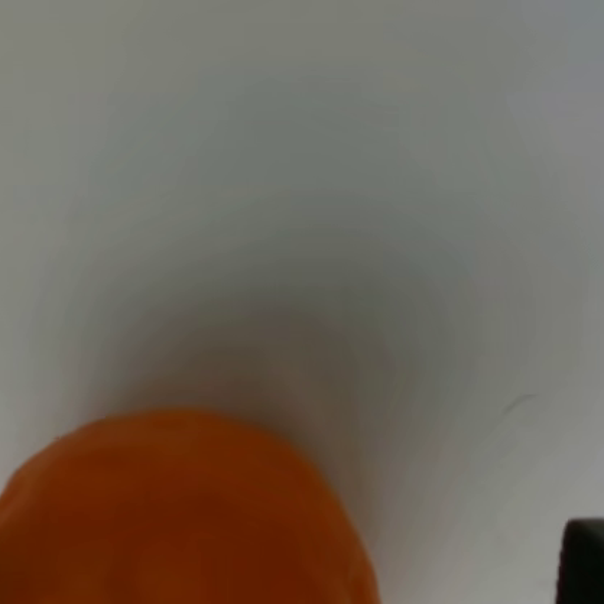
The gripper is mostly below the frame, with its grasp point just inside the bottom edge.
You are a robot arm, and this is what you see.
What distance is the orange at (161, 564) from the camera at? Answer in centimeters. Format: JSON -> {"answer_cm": 11.8}
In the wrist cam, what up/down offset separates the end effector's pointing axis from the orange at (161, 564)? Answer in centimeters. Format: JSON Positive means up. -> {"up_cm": 0.3}
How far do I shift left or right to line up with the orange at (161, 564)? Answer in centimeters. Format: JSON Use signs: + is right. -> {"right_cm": -0.9}
